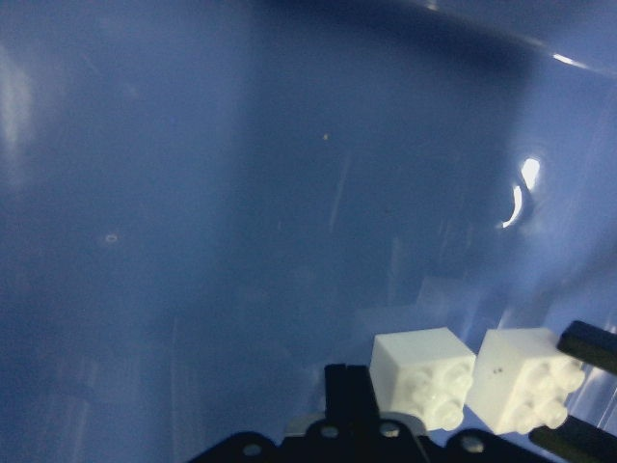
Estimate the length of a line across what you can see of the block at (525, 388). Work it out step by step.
Real size ≈ 4.0 cm
Opposite edges: (525, 329), (525, 433)
Apparent size = 433 - 329 = 104 px
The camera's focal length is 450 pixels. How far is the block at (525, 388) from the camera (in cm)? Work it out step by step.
Depth = focal length · real size / apparent size = 450 · 4.0 / 104 = 17.3 cm
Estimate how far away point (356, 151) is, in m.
0.136
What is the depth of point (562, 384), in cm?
16.9
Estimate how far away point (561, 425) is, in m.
0.175
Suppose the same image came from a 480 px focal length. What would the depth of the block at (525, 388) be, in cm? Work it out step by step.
Depth = focal length · real size / apparent size = 480 · 4.0 / 104 = 18.5 cm
